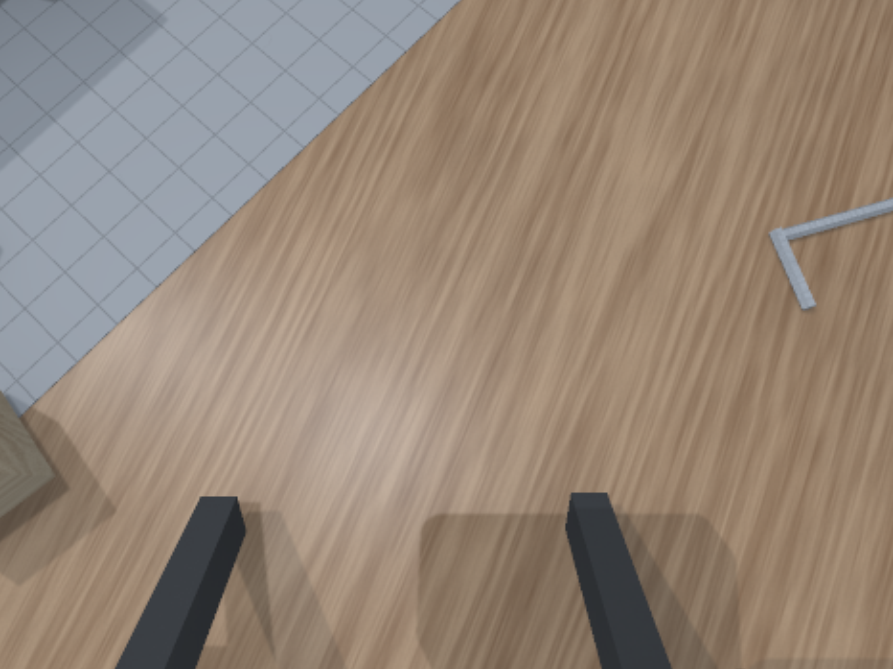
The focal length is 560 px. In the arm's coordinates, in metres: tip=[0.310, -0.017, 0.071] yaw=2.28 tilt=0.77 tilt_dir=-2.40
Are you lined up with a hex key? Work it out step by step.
Hex key: pixel (851, 217)
Spot straight below the gripper: (407, 511)
Error right in the picture ≈ 0.122 m
Error up in the picture ≈ 0.077 m
Picture right, in the arm's axes = (cos(yaw), sin(yaw)) = (cos(2.28), sin(2.28)) = (-0.651, 0.759)
Picture up, in the arm's axes = (-sin(yaw), cos(yaw)) = (-0.759, -0.651)
Move = error right × picture right + error up × picture up = 0.122 × (-0.651, 0.759) + 0.077 × (-0.759, -0.651) = (-0.138, 0.042) m
New position = tip + move = (0.310, -0.017) + (-0.138, 0.042) = (0.172, 0.025) m
Distance to move = √((-0.138)² + 0.042²) = 0.144 m
Lined up (within 0.02 m)? 0.144 ≥ 0.02, so no
